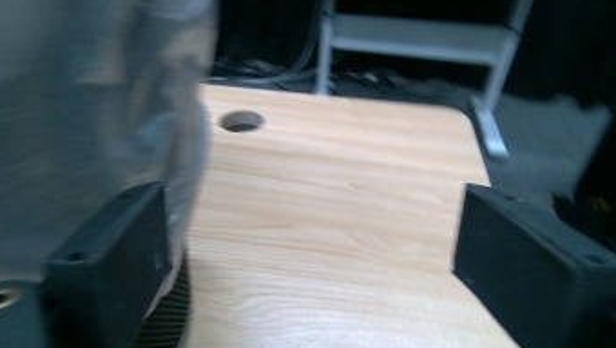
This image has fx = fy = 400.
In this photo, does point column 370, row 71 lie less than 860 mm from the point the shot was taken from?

Nope.

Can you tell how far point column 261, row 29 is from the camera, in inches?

83.7 in.

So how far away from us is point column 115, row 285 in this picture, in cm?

6.7 cm.

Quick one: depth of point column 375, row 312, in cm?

24.7 cm.

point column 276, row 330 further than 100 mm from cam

Yep.

